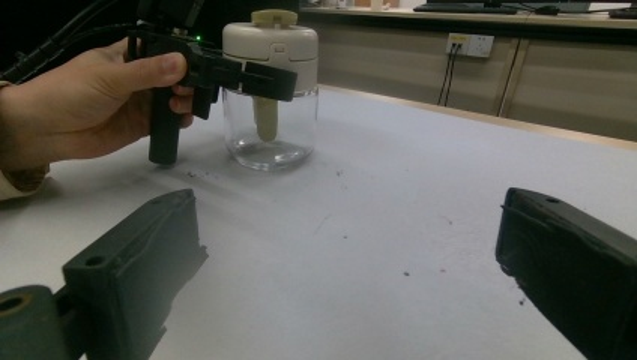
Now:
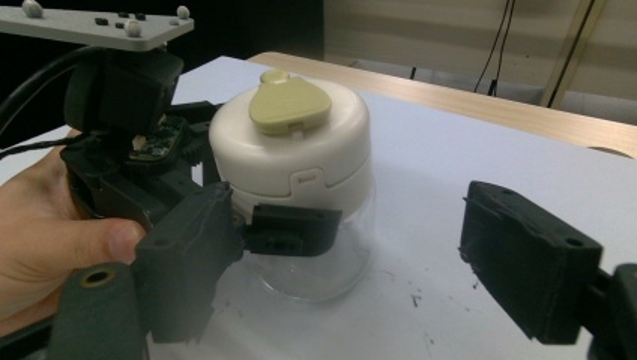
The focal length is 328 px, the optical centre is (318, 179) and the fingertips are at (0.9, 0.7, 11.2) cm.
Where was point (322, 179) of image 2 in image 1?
[287, 54]
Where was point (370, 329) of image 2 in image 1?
[306, 183]
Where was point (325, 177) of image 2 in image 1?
[289, 54]
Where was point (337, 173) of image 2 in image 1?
[296, 54]
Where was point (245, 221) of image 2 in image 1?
[241, 67]
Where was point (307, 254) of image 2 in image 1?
[275, 92]
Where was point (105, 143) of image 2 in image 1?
[156, 28]
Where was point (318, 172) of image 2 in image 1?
[286, 47]
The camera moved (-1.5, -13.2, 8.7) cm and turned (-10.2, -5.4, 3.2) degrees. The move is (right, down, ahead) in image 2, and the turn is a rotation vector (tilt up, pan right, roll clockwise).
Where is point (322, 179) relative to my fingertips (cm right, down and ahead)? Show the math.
Match in image 1: (287, 54)
Lens distortion: small
With the camera's turn undone = (287, 54) rotated by (10.2, 5.4, -3.2) degrees = (307, -16)
Parallax in y = -16 - 179 = -195 px
Pixels from centre = -16 - 179 = -195 px
Depth = (focal length × move down - pixels from centre × move ahead) / parallax = (328 × (-13.2) - (-195) × 8.7) / (-195) = (-4329.6 - (-1696.5)) / (-195) = -2633.1 / (-195) = 13.5 cm
Right of the camera = (x - centre x) × depth / focal length = (322 - 318) × 13.5 / 328 = 0.2 cm
Down from the camera = (y - centre y) × depth / focal length = (179 - 179) × 13.5 / 328 = 0.0 cm
Offset = (right, down, depth) - fingertips = (0.2, 0.0, 13.5) - (0.9, 0.7, 11.2) = (-0.7, -0.7, 2.3) cm
Between the fingers? no
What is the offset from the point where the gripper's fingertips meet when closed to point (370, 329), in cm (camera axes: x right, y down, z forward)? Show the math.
Match in image 1: (306, 183)
Lens distortion: small
With the camera's turn undone = (306, 183) rotated by (10.2, 5.4, -3.2) degrees = (336, 124)
Parallax in y = 124 - 329 = -205 px
Pixels from centre = 124 - 179 = -55 px
Depth = (focal length × move down - pixels from centre × move ahead) / parallax = (328 × (-13.2) - (-55) × 8.7) / (-205) = (-4329.6 - (-478.5)) / (-205) = -3851.1 / (-205) = 18.8 cm
Right of the camera = (x - centre x) × depth / focal length = (370 - 318) × 18.8 / 328 = 3.0 cm
Down from the camera = (y - centre y) × depth / focal length = (329 - 179) × 18.8 / 328 = 8.6 cm
Offset = (right, down, depth) - fingertips = (3.0, 8.6, 18.8) - (0.9, 0.7, 11.2) = (2.1, 7.9, 7.6) cm
Between the fingers? no
